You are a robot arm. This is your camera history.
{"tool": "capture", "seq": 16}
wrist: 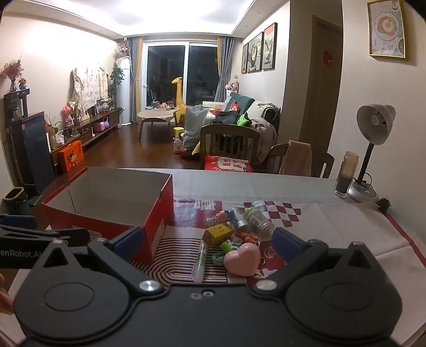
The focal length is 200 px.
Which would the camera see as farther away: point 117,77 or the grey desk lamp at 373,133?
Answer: Point 117,77
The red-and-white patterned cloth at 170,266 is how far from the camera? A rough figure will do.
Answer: About 0.4 m
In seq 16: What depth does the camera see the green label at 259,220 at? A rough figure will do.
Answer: About 0.5 m
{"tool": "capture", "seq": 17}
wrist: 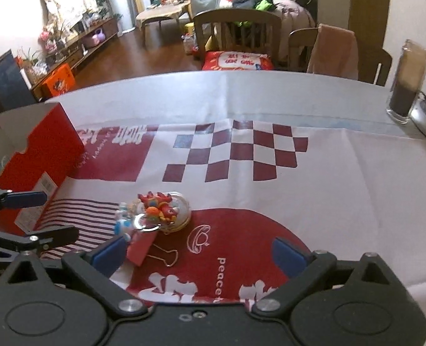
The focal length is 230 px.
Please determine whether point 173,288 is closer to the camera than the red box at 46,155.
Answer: Yes
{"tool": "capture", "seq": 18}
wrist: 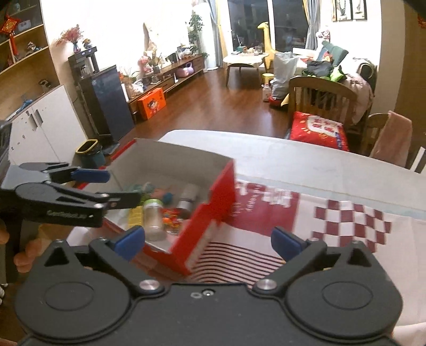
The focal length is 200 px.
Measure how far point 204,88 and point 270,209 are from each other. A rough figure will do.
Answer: About 3.3 m
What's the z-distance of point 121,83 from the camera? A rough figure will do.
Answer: About 2.2 m
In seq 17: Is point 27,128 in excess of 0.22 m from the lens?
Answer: Yes
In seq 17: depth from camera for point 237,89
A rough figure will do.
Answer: About 0.5 m
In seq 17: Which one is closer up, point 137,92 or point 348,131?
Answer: Point 348,131
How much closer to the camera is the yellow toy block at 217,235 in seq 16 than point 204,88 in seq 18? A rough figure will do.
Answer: 2.8 m
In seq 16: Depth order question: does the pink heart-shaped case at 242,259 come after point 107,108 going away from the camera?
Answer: No
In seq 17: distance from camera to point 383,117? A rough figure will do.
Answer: About 0.4 m
